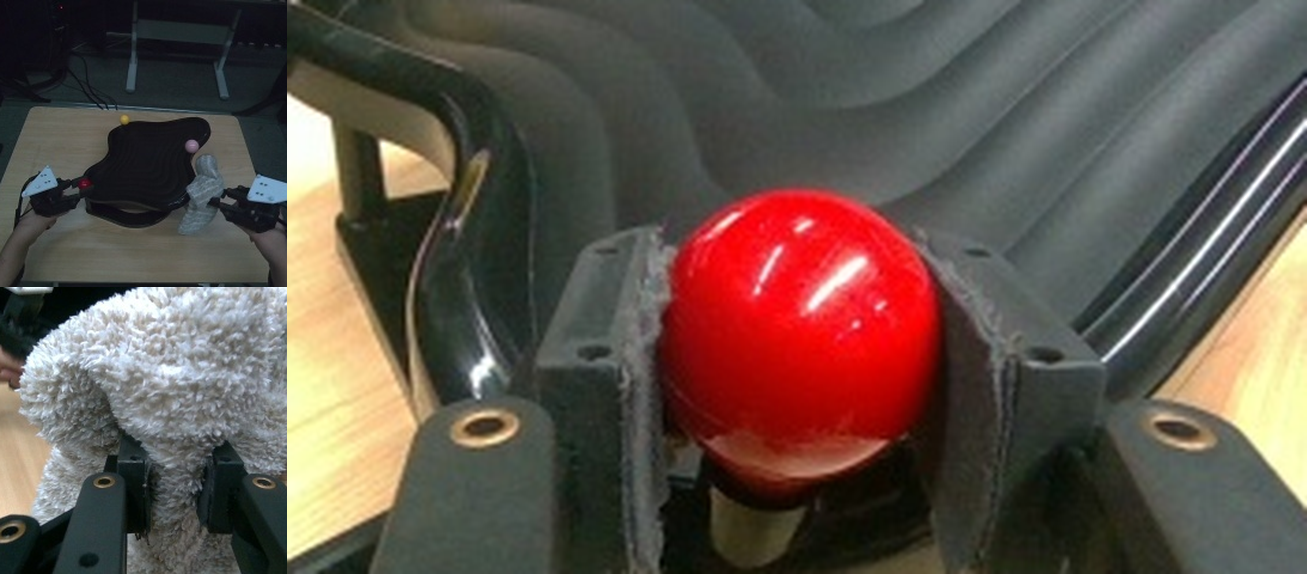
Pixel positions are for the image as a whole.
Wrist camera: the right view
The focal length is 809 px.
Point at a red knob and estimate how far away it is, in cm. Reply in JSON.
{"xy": [802, 333], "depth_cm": 8.3}
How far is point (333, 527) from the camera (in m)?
0.217
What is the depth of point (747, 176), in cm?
17.7
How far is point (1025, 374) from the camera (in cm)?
7.3
